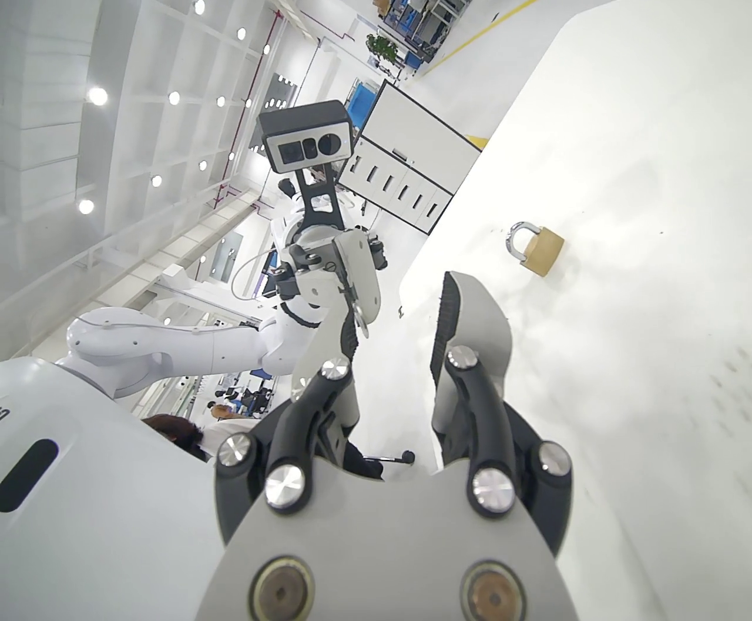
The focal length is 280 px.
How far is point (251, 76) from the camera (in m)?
5.22
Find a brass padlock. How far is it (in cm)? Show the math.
Location: (541, 251)
Edges: (521, 264), (542, 227)
Span in pixels = sqrt((542 - 521)**2 + (264 - 227)**2) = 43 px
Real span ~ 4.2 cm
Distance = focal length * real span / span in pixels = 280 * 4.2 / 43 = 27.3 cm
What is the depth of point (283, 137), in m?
0.20
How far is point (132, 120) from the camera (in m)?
3.38
